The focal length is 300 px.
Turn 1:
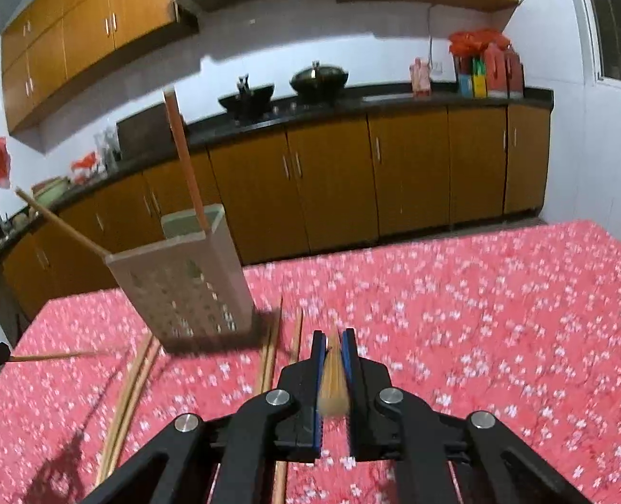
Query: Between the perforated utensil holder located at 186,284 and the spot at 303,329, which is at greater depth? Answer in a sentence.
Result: That would be the spot at 303,329.
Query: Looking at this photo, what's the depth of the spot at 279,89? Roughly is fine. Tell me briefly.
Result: Approximately 1644mm.
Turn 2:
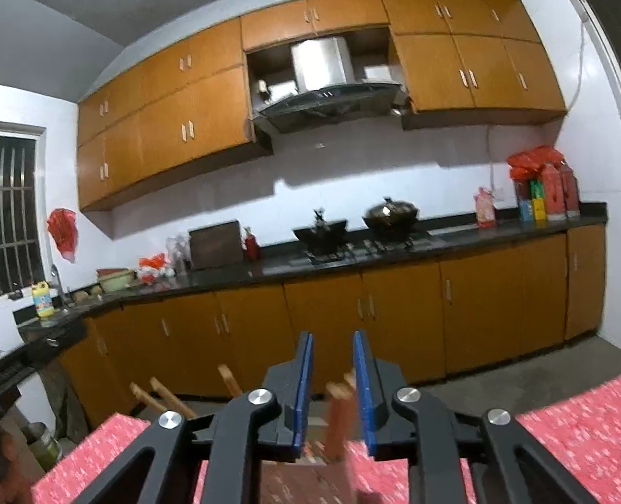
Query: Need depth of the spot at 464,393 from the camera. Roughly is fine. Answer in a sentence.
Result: The depth is 1226mm.
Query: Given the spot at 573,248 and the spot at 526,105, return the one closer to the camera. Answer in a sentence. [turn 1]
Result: The spot at 573,248 is closer.
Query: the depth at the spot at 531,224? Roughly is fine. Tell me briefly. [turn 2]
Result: Depth: 1361mm.
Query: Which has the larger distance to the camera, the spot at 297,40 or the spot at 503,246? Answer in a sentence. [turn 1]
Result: The spot at 297,40 is more distant.
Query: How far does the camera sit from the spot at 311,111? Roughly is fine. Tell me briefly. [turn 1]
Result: About 1284mm.
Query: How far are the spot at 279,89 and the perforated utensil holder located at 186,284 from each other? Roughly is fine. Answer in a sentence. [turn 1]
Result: They're about 1730mm apart.
